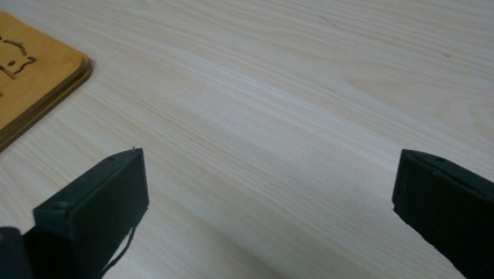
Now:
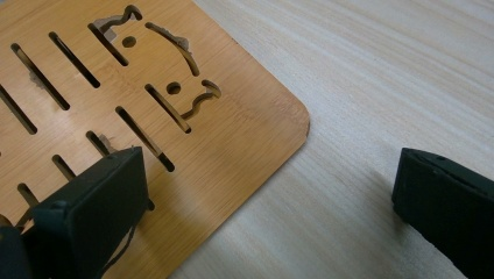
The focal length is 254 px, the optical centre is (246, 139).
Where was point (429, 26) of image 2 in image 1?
[197, 25]
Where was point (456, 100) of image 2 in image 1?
[203, 58]
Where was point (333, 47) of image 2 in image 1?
[144, 44]
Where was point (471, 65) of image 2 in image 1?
[213, 41]
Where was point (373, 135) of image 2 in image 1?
[158, 82]
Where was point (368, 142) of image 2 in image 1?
[155, 86]
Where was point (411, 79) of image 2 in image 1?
[183, 52]
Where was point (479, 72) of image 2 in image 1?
[216, 43]
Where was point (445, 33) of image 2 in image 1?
[204, 27]
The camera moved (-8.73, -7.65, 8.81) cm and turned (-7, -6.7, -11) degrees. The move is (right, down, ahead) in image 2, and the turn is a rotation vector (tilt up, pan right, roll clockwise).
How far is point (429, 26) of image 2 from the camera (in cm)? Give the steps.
Same point in image 1: (197, 25)
Lens distortion: small
Without the rotation = (197, 25) rotated by (7, 6.7, 11) degrees = (252, -18)
Disparity in x = 252 - 429 = -177 px
Pixels from centre = 252 - 246 = 6 px
Depth = (focal length * move right - pixels from centre * move ahead) / disparity = (254 * (-8.73) - 6 * 8.81) / (-177) = (-2217.42 - 52.86) / (-177) = -2270.28 / (-177) = 12.8 cm
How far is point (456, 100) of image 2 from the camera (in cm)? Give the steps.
Same point in image 1: (203, 58)
Lens distortion: small
Without the rotation = (203, 58) rotated by (7, 6.7, 11) degrees = (251, 19)
Disparity in x = 251 - 456 = -205 px
Pixels from centre = 251 - 246 = 5 px
Depth = (focal length * move right - pixels from centre * move ahead) / disparity = (254 * (-8.73) - 5 * 8.81) / (-205) = (-2217.42 - 44.05) / (-205) = -2261.47 / (-205) = 11.0 cm
